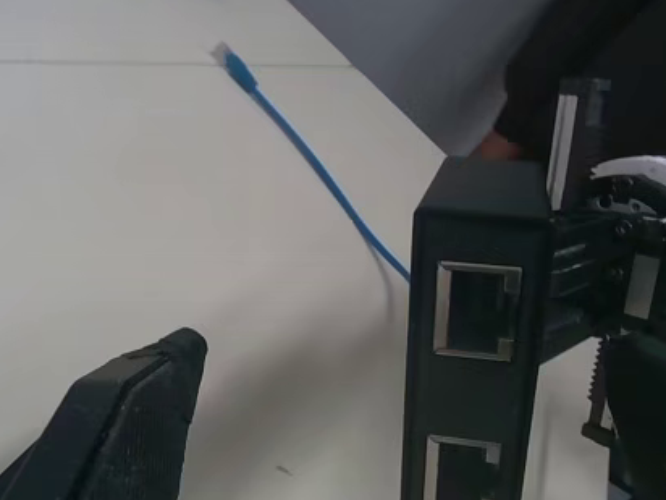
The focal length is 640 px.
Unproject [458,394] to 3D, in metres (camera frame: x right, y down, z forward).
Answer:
(0.020, 0.023, 0.101)

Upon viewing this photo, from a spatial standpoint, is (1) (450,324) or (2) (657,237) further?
(2) (657,237)

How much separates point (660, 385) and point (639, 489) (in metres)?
0.016

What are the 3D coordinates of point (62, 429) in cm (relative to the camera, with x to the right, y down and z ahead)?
(-2.9, 1.9, 6.8)

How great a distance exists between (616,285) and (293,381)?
146 millimetres

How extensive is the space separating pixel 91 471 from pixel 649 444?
7.0 cm

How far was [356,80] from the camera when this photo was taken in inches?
26.70

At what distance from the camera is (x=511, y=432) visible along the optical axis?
4.08 inches

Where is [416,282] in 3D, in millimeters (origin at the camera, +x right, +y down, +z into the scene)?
(13, 5, 103)

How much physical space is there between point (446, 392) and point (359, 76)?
2.112 feet

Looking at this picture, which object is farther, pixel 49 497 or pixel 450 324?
pixel 450 324

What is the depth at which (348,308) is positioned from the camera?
343 millimetres

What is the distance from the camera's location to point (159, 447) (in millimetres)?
81

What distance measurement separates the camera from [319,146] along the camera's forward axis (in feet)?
1.528

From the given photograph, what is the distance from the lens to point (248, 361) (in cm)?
26.7

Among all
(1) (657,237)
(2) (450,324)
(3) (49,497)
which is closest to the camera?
(3) (49,497)

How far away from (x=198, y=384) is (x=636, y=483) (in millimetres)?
67

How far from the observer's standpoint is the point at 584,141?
0.171 meters

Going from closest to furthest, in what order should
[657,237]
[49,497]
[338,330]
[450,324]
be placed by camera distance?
1. [49,497]
2. [450,324]
3. [657,237]
4. [338,330]

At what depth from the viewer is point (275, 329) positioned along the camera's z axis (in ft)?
0.963

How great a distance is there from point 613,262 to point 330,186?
10.58 inches

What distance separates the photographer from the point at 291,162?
0.424 meters
